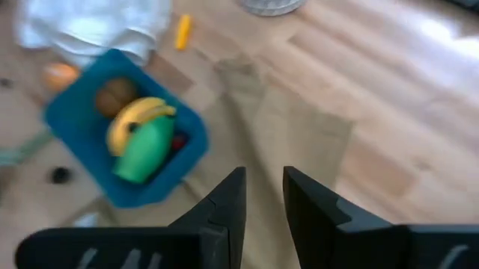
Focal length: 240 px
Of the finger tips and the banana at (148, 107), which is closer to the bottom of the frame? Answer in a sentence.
The finger tips are nearer the bottom of the frame than the banana at (148, 107).
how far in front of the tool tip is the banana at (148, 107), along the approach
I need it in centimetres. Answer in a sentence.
Depth-wise, along the approach, the banana at (148, 107) lies in front of the fingers by 21.6 cm.
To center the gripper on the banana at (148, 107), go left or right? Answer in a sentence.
Relative to the end effector, the banana at (148, 107) falls on the left.
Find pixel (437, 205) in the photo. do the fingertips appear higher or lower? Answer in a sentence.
In the photo, the fingertips appear higher than pixel (437, 205).
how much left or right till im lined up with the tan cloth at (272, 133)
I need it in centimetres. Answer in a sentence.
Lining my fingers up with the tan cloth at (272, 133) takes a sideways move of 2.5 cm right.
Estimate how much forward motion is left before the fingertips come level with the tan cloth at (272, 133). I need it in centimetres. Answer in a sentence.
Along the gripper's pointing direction, the tan cloth at (272, 133) lies ahead of the fingertips by 19.5 cm.
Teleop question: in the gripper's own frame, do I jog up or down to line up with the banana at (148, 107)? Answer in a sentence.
In the end effector's frame, pointing straight at the banana at (148, 107) requires the gripper to move down.
